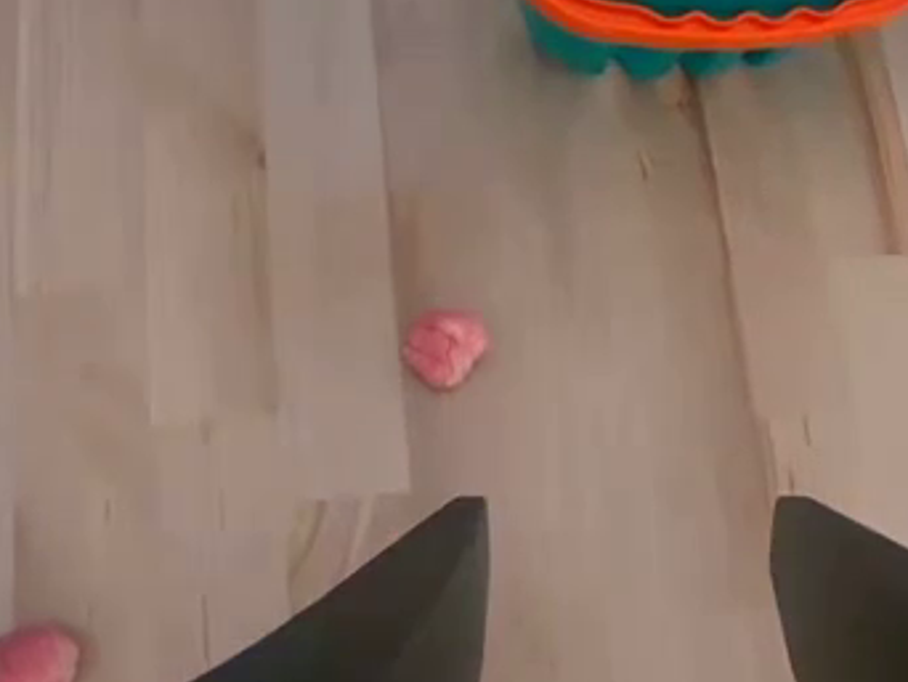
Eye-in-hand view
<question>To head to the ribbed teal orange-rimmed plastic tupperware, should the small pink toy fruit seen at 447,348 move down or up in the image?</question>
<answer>Up.</answer>
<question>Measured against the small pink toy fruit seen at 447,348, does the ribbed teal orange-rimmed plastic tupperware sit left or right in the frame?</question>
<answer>Right.</answer>
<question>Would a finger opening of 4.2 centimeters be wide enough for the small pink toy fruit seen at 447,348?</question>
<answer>Yes.</answer>
